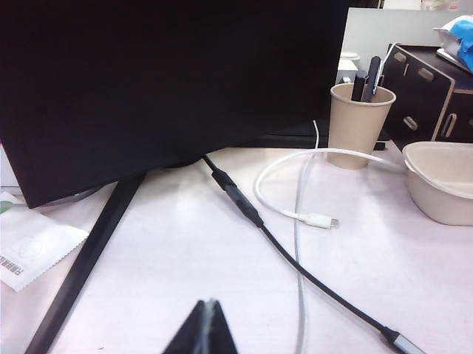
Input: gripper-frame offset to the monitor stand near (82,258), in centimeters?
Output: 13.2 left / 12.4 down / 15.7 forward
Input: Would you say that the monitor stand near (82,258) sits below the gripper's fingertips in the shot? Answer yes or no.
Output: No
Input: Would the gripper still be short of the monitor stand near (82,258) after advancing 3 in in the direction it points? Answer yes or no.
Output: Yes
